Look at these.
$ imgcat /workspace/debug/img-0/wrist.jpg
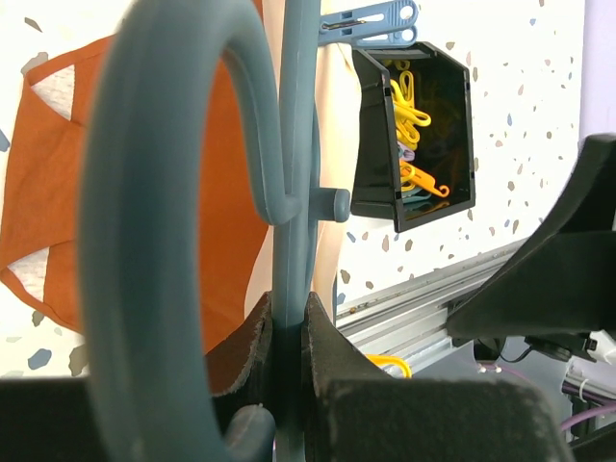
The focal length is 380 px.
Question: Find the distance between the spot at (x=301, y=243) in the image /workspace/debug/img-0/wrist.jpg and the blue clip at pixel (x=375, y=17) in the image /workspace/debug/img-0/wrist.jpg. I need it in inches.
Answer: 4.8 inches or so.

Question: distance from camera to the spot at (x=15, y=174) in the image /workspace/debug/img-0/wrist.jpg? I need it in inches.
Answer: The spot at (x=15, y=174) in the image /workspace/debug/img-0/wrist.jpg sits about 9.6 inches away.

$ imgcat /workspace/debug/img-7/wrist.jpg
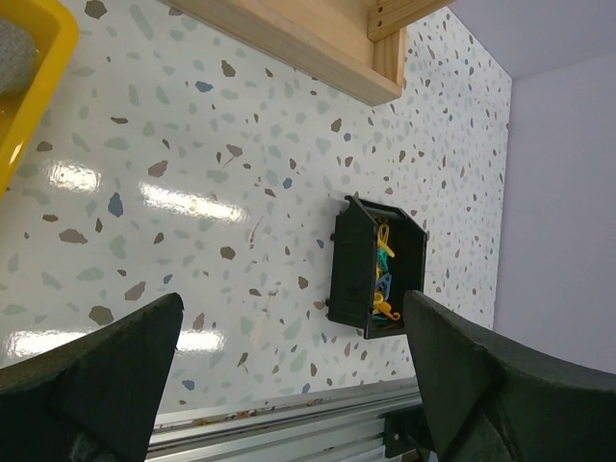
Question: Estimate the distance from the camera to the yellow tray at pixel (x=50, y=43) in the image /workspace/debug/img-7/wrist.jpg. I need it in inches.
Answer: That's 10.4 inches.

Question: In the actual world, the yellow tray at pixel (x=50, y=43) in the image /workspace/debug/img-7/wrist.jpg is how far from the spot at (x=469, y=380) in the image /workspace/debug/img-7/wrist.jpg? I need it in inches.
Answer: 13.0 inches

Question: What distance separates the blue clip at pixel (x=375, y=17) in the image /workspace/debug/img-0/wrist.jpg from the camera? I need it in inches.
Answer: Around 6.7 inches.

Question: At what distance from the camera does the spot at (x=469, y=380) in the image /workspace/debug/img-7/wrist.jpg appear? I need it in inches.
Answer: 3.5 inches, roughly.

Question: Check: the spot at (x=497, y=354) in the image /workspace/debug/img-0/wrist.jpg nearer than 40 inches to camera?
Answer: yes

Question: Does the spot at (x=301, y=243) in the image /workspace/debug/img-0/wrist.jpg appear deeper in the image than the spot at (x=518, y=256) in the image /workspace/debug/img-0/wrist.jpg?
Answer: no

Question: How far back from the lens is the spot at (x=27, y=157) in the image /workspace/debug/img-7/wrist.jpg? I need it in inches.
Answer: 11.6 inches or so.

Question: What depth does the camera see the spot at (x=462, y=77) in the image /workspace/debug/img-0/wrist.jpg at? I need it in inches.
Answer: It's about 14.7 inches away.

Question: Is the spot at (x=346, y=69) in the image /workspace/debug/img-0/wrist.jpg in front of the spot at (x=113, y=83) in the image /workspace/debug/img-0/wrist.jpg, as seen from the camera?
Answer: no

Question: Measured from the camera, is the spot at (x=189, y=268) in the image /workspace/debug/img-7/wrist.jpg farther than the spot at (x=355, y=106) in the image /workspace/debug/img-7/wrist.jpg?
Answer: no

